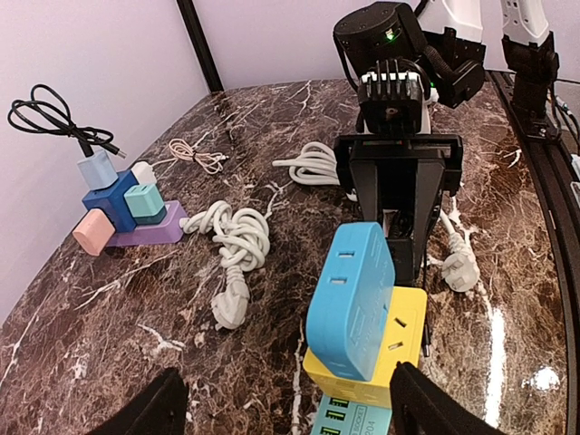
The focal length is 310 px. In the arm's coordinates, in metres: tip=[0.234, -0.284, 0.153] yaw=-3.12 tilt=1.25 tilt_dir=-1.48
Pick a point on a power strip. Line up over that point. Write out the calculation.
Power strip: pixel (339, 417)
Where the gripper would land: (328, 429)
Offset right in the picture: about 0.008 m
Offset up in the picture: about 0.007 m
Picture right, in the arm's axes = (cos(yaw), sin(yaw)) = (cos(-3.12), sin(-3.12)) = (-1.000, -0.022)
Picture up, in the arm's axes = (-sin(yaw), cos(yaw)) = (0.022, -1.000)
Move = offset right * picture right + offset up * picture up = 0.008 * (-1.000, -0.022) + 0.007 * (0.022, -1.000) = (-0.008, -0.007) m
New position = tip + move = (0.234, -0.284) + (-0.008, -0.007) = (0.226, -0.291) m
Distance to move = sqrt((-0.008)^2 + (-0.007)^2) = 0.011 m
Lined up before moving (within 0.02 m)? 0.011 < 0.02, so yes
